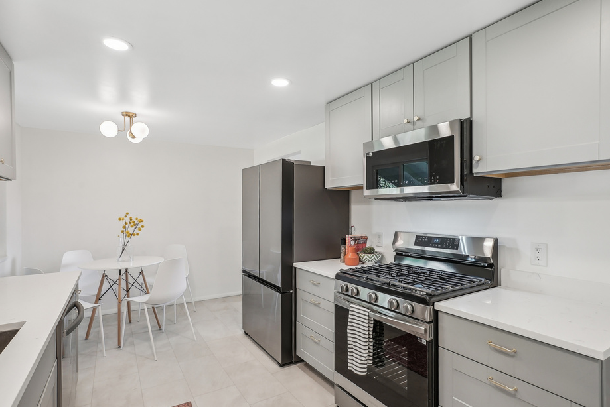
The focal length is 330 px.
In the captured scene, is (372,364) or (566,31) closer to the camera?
(566,31)

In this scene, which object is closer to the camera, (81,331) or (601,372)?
(601,372)

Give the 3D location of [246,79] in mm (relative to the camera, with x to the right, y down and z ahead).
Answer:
(-429, -913, 2457)

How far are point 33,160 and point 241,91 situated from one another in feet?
9.48

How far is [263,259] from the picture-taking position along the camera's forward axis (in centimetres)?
311

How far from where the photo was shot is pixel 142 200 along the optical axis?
4.44 metres

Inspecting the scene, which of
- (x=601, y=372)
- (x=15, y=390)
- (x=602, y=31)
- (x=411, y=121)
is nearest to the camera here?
(x=15, y=390)

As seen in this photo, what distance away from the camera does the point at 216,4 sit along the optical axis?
157 cm

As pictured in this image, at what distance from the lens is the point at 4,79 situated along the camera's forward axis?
6.51 feet

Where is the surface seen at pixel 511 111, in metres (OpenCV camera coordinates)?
(1.02, -0.45, 1.64)

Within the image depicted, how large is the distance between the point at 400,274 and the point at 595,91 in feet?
4.31

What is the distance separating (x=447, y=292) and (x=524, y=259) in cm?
55

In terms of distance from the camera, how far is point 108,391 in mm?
2464

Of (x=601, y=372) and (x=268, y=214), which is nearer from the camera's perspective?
(x=601, y=372)

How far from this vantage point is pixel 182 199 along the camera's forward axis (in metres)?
4.72

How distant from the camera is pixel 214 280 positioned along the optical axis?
495 cm

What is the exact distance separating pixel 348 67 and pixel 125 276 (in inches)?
145

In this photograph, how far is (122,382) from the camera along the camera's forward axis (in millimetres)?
2597

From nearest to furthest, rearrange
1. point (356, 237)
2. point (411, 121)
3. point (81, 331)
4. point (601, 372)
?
point (601, 372), point (411, 121), point (356, 237), point (81, 331)

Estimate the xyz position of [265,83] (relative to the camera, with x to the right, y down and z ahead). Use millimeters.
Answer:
(-302, -913, 2537)

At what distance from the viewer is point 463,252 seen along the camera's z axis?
211cm

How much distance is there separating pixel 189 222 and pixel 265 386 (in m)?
2.85

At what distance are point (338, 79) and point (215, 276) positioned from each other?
141 inches
